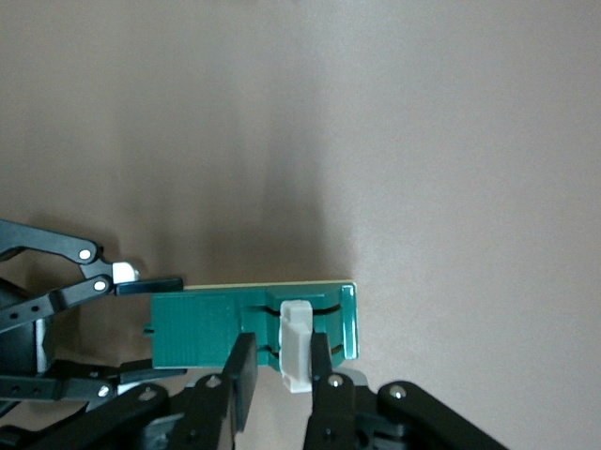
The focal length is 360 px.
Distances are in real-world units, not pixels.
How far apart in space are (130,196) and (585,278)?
0.983ft

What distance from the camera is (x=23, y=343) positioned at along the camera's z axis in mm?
183

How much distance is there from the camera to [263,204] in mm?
237

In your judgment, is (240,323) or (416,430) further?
(240,323)

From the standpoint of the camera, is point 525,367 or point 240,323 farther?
point 525,367

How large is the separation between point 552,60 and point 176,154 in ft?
0.839

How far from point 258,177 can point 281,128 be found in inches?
1.39

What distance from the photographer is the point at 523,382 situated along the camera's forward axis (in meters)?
0.229

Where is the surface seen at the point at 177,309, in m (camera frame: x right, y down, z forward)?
(-0.072, 0.048, 0.207)

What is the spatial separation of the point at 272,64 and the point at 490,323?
221mm

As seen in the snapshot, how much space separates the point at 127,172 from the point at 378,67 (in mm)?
180

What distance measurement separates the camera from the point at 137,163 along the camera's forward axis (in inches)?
9.42

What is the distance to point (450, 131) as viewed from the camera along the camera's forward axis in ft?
0.776

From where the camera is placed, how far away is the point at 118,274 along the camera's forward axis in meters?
0.206

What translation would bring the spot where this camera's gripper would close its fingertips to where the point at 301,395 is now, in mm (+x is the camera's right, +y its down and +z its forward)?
(10, 48, 68)

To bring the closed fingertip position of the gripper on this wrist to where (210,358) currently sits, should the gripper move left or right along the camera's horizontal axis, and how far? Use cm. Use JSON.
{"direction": "left", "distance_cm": 4.1}

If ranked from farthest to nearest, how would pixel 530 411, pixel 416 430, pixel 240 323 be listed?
pixel 530 411, pixel 240 323, pixel 416 430

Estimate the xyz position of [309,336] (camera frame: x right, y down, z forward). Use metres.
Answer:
(0.003, 0.047, 0.156)

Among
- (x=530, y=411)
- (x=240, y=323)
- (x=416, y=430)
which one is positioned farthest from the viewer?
(x=530, y=411)

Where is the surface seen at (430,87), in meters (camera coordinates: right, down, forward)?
(0.084, -0.092, 0.238)

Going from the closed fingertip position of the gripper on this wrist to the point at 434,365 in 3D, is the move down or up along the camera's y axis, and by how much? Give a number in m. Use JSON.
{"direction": "down", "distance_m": 0.029}

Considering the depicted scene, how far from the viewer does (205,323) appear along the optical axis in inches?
8.06

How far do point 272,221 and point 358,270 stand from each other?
0.063 metres

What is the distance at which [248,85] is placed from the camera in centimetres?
24.0

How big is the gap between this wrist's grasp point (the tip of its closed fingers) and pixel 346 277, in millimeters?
85

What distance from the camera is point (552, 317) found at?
0.756 ft
